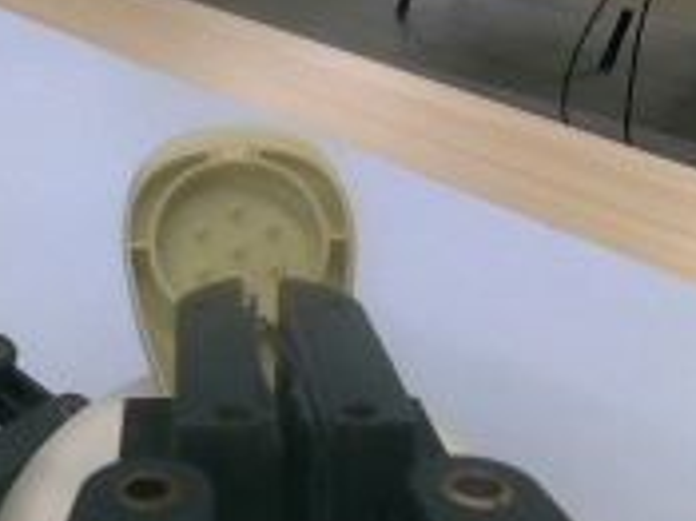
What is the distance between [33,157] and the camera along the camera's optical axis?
353 millimetres

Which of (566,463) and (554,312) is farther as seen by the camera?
(554,312)

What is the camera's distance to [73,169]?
35.0 cm

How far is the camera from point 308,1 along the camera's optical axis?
1.766 m

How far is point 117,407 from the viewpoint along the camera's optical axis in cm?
12.6

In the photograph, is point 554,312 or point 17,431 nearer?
point 17,431

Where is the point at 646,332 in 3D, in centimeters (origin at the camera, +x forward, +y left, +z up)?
(31.5, -9.9, -2.5)

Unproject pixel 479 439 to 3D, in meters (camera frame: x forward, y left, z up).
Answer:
(0.273, -0.039, -0.055)

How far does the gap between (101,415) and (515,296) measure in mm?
220

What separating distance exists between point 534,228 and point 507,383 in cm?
8.0

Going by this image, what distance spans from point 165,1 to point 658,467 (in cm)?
37.1

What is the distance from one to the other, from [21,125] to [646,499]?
0.282m

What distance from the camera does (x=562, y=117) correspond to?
1544 millimetres

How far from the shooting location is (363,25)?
67.43 inches

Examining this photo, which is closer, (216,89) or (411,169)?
(411,169)

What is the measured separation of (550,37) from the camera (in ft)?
5.665

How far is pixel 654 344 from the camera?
12.26 inches
